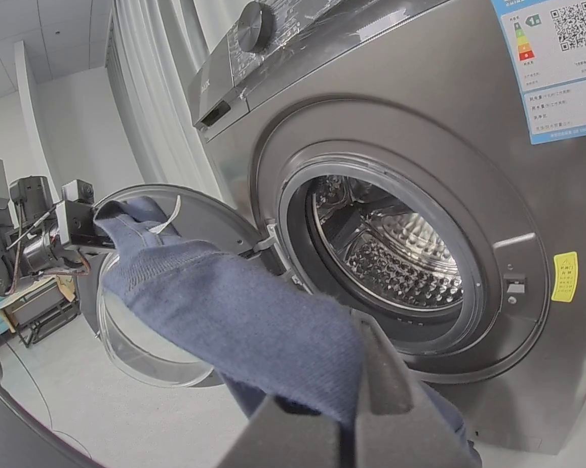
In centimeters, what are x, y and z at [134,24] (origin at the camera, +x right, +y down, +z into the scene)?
(-128.7, -147.3, 146.1)

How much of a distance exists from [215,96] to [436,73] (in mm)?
339

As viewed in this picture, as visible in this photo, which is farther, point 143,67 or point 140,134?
point 140,134

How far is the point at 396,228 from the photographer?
24.85 inches

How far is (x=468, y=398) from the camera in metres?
0.334

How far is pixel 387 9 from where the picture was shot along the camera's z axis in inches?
5.61

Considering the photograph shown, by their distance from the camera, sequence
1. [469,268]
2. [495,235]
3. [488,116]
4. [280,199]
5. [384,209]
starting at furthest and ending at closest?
[384,209] → [280,199] → [469,268] → [495,235] → [488,116]

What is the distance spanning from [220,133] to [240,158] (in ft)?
0.217

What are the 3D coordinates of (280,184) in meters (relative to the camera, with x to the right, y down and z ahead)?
(-0.019, -0.074, 0.396)

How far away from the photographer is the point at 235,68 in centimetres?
30.8

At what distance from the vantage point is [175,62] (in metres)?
1.208

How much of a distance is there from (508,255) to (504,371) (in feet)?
0.600

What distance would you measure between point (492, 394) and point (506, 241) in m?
0.272

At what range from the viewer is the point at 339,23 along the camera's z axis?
0.175 m

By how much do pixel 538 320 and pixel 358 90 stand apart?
0.289 meters

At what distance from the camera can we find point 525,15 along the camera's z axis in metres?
0.083

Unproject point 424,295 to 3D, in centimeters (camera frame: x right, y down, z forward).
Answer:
(24.7, 12.7, 47.2)

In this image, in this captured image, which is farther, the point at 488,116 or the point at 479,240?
the point at 479,240

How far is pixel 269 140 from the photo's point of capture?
0.359 meters

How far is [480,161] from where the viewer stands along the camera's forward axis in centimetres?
16.5

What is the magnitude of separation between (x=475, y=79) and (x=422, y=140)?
0.071 m

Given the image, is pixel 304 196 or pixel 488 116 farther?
pixel 304 196

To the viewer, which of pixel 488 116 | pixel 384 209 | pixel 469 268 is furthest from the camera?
pixel 384 209
